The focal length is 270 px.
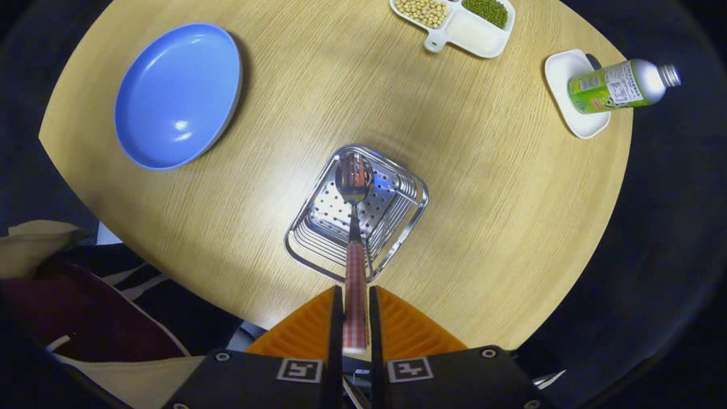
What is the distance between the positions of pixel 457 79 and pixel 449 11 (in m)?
0.110

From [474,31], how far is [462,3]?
2.14 inches

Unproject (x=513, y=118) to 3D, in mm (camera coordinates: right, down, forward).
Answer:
(182, -114, 267)

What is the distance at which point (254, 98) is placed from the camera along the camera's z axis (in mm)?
252

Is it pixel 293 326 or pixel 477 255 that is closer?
pixel 293 326

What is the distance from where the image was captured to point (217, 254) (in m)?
0.275

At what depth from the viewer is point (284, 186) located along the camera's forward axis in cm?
26.9

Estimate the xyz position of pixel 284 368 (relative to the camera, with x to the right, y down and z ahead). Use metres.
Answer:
(-0.025, 0.062, 0.068)

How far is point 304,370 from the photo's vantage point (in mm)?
67

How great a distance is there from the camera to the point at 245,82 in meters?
0.247

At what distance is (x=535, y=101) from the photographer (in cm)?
26.3

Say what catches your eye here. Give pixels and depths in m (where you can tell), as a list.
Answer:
- blue plate (179, 94): 0.237 m
- wire cutlery holder (398, 203)
- bottle (621, 85)
- spoon (354, 219)

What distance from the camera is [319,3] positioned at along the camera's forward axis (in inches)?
9.06

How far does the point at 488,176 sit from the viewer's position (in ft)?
0.910

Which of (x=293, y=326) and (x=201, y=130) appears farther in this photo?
(x=201, y=130)

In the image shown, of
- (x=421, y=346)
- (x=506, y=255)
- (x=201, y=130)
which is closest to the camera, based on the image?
(x=421, y=346)

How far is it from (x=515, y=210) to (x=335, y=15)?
0.347 meters

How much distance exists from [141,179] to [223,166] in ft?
0.440
